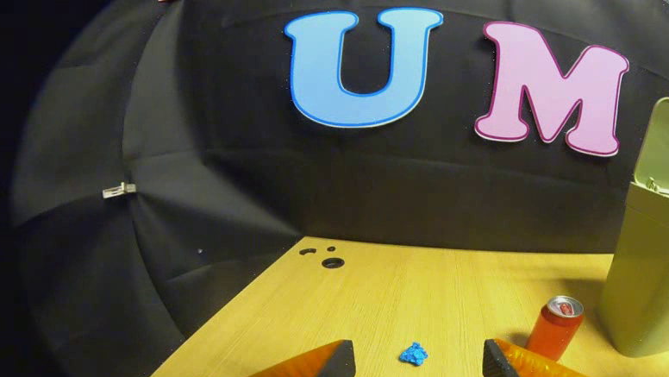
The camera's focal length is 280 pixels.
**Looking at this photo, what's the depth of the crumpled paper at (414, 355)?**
Looks like 291 millimeters.

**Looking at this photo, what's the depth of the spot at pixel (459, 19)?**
Looks like 427 millimeters.

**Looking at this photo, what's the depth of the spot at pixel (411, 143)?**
Looks like 552 millimeters.

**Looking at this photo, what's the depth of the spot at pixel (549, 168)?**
Looks like 454 millimeters.

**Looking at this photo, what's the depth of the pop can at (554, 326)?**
Looks like 215 millimeters.

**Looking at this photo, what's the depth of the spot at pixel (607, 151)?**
Looks like 373 millimeters.

